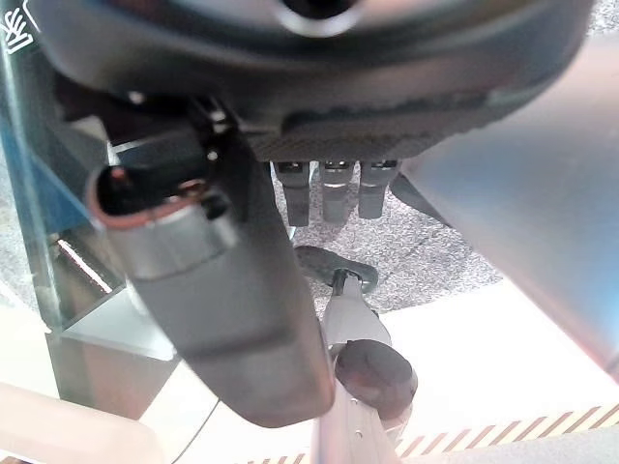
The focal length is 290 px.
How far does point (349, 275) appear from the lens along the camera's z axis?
1.980 feet

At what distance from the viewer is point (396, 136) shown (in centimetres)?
6.4

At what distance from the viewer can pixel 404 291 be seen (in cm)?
65.1

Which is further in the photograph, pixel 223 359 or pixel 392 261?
pixel 392 261

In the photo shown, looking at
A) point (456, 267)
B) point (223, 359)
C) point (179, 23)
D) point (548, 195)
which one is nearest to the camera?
point (179, 23)

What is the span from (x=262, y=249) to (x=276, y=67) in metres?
0.03

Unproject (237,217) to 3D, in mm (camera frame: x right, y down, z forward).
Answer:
(-13, -4, 56)

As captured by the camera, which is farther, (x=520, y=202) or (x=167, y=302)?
(x=520, y=202)

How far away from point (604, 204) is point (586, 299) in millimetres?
34

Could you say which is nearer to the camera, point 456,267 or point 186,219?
point 186,219

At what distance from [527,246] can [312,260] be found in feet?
1.74

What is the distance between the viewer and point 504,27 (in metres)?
0.04

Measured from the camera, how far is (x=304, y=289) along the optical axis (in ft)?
0.27

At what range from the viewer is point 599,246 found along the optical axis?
0.09 meters

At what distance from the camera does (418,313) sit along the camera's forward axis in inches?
26.34

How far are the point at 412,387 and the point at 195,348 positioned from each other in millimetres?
285

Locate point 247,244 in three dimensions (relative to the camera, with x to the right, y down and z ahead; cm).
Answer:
(-1.2, 0.1, 5.8)

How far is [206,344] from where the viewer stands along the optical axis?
6.5cm

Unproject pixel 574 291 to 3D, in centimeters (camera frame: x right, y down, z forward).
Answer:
(8.7, 1.7, 9.4)

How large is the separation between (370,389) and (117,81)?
0.944ft

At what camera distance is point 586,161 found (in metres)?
0.11

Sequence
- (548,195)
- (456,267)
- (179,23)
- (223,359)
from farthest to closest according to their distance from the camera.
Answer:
1. (456,267)
2. (548,195)
3. (223,359)
4. (179,23)

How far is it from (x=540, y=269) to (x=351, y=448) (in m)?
0.20
